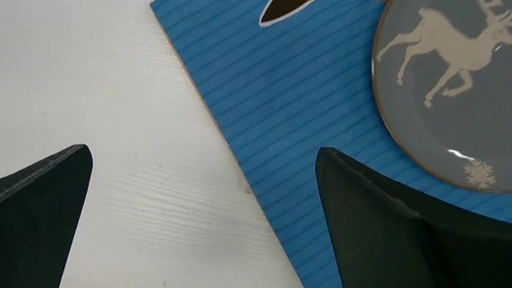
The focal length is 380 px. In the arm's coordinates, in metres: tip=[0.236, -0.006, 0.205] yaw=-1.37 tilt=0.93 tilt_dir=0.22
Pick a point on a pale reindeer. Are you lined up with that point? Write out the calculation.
Pale reindeer: pixel (465, 54)
Going straight down, the gripper lands at: (219, 137)
Gap right in the picture ≈ 0.218 m
Gap up in the picture ≈ 0.074 m
Picture right, in the arm's axes = (cos(yaw), sin(yaw)) = (cos(-1.37), sin(-1.37)) = (0.199, -0.980)
Picture up, in the arm's axes = (-sin(yaw), cos(yaw)) = (0.980, 0.199)
Move = gap right * picture right + gap up * picture up = 0.218 * (0.199, -0.980) + 0.074 * (0.980, 0.199) = (0.116, -0.199) m
New position = tip + move = (0.236, -0.006) + (0.116, -0.199) = (0.352, -0.205) m
Distance to move = sqrt(0.116^2 + (-0.199)^2) = 0.230 m
Lined up (within 0.02 m)? 0.230 >= 0.02, so no
